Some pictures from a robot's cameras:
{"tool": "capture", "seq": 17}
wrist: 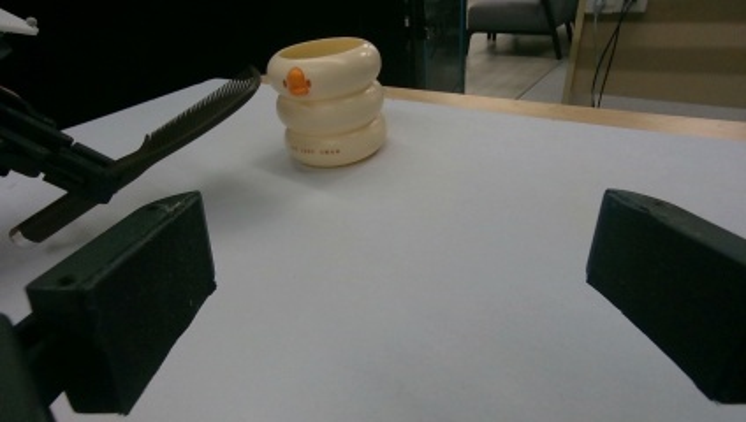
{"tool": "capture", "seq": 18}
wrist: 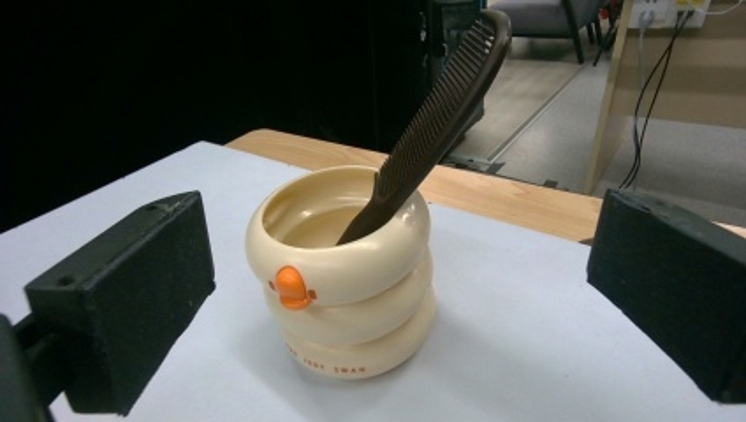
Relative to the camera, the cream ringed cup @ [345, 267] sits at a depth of 177 mm.
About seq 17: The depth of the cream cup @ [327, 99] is 324 mm.
